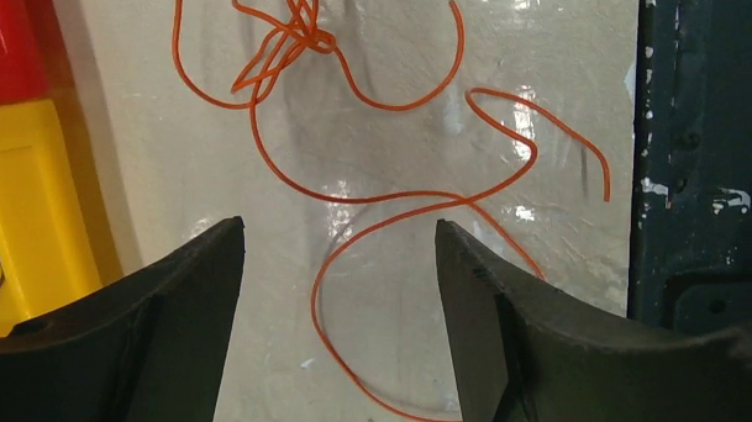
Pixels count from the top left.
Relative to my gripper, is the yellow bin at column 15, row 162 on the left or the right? left
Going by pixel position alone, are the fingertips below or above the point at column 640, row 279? above
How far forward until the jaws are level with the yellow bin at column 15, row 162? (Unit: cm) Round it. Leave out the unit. 3
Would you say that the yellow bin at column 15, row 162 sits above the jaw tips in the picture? yes
